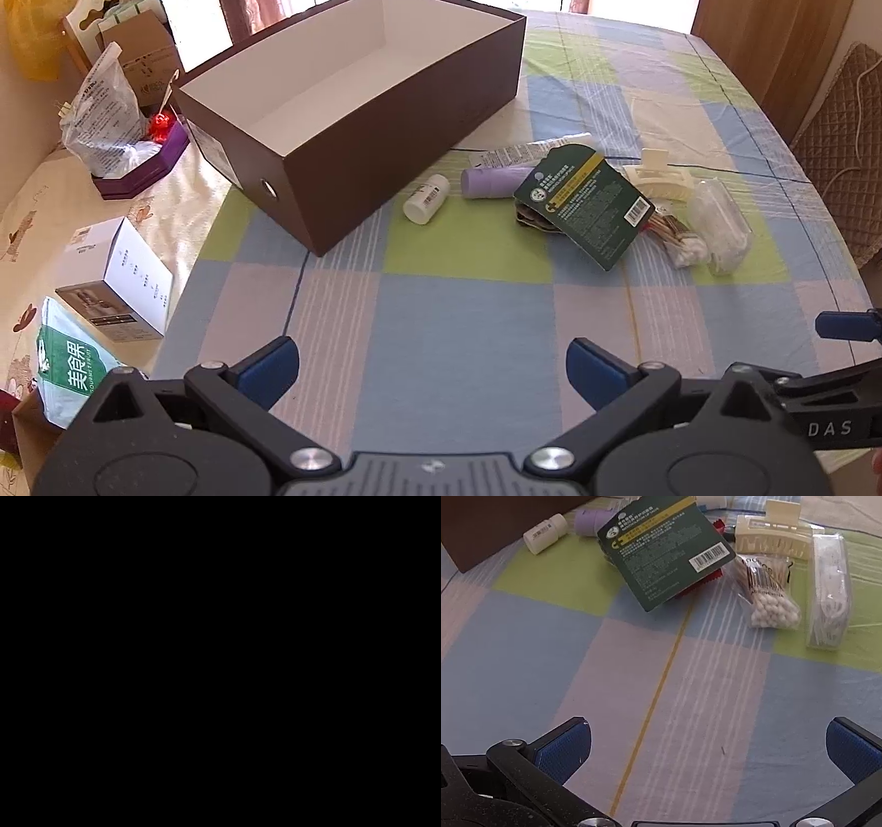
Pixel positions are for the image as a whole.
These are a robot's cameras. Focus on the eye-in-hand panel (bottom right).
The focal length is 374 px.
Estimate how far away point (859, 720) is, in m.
0.255
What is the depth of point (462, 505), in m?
0.314
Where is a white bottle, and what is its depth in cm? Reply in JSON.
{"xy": [545, 534], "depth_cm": 36.4}
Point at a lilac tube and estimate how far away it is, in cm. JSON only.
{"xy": [589, 521], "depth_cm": 36.4}
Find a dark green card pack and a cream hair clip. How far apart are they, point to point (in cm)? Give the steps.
Dark green card pack: pixel (664, 545), depth ≈ 31.2 cm
Cream hair clip: pixel (774, 533), depth ≈ 33.7 cm
Difference in the image plane ≈ 10.1 cm
Depth difference = 33.7 − 31.2 = 2.5 cm
Distance = √(difference in the image plane² + depth difference²) = √(10.1² + 2.5²) = 10.4 cm
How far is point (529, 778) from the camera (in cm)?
7.2
